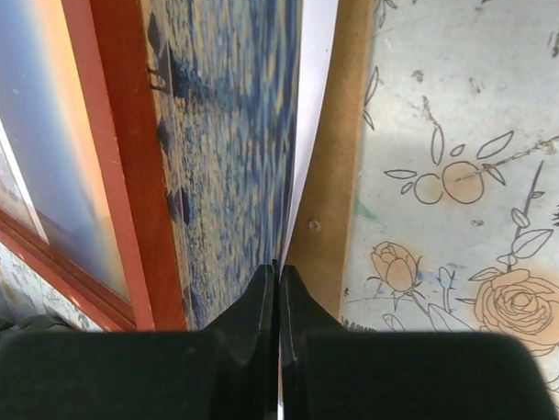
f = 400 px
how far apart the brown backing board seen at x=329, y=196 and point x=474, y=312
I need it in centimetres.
6.0 cm.
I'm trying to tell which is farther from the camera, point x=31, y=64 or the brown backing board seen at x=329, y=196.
Point x=31, y=64.
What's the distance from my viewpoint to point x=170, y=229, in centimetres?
19.9 cm.
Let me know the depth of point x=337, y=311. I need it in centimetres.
15.6 cm.
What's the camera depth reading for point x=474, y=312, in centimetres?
12.4 cm.
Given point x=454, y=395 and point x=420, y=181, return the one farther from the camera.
Point x=420, y=181.
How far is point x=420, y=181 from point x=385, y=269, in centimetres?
3.6 cm.
